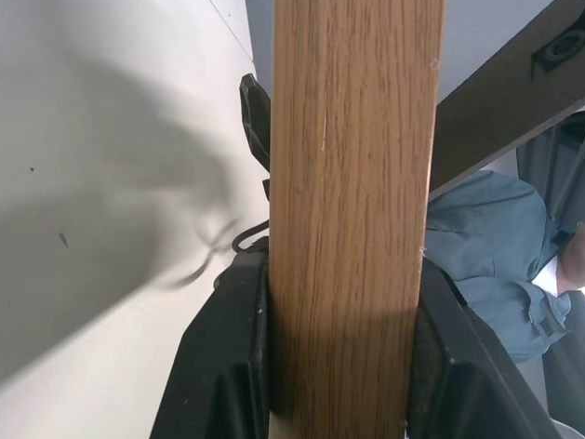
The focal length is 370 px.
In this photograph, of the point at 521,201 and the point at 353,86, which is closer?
the point at 353,86

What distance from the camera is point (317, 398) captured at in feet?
0.23

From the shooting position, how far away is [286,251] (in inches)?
2.72

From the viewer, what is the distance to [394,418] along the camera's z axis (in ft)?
0.23

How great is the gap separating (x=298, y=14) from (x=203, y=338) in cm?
5.9

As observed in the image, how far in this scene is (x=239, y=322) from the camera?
64mm

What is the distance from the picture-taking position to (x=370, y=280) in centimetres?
6.7

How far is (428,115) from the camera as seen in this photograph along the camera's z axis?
6.6 centimetres

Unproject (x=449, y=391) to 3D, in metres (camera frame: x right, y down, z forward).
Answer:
(0.025, 0.028, 0.059)

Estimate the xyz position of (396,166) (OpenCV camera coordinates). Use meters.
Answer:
(0.019, -0.009, 0.066)

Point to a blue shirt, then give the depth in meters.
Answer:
[488, 257], 0.876 meters

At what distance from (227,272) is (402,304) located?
36 millimetres

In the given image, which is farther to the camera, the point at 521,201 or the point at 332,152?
the point at 521,201

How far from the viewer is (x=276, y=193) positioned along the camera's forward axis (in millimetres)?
71

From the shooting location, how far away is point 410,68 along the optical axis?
0.07 m

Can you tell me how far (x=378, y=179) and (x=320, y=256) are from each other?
17 mm
